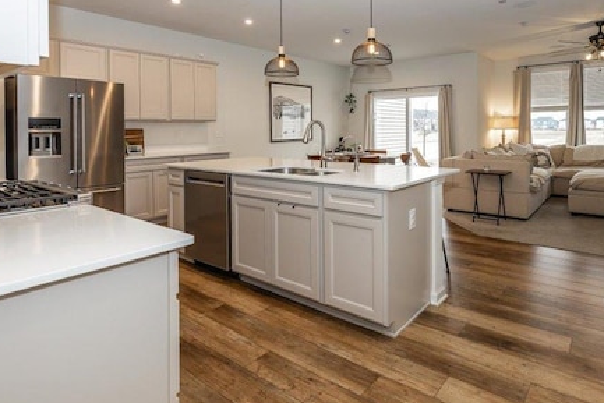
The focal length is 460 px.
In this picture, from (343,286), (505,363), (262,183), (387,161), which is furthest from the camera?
(387,161)

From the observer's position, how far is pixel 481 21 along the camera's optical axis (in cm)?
586

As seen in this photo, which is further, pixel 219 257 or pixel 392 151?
pixel 392 151

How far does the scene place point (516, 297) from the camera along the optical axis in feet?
10.4

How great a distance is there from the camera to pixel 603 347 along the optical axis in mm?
2374

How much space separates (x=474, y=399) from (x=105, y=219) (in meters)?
1.70

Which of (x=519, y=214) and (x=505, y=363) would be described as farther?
(x=519, y=214)

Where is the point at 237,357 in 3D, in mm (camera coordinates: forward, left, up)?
(2454, 340, -844)

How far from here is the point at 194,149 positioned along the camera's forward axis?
6674 millimetres

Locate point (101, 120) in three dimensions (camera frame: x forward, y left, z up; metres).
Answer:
(4.75, 1.96, 0.79)

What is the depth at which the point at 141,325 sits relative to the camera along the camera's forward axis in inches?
49.2

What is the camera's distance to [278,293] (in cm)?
338

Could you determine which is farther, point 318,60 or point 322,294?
point 318,60

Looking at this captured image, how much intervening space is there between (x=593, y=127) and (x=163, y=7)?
7536mm

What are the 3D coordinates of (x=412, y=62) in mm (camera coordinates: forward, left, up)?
(8761, -2124, 2649)

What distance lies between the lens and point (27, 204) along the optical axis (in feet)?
5.51

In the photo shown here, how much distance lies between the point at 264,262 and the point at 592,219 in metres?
4.58

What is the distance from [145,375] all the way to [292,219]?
6.34 ft

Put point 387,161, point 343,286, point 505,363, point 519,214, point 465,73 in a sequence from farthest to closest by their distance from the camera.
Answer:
1. point 465,73
2. point 387,161
3. point 519,214
4. point 343,286
5. point 505,363

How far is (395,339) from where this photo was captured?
8.55 feet

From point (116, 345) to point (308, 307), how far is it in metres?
2.04

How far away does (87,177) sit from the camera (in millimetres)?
4662

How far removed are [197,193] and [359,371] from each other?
2283 millimetres
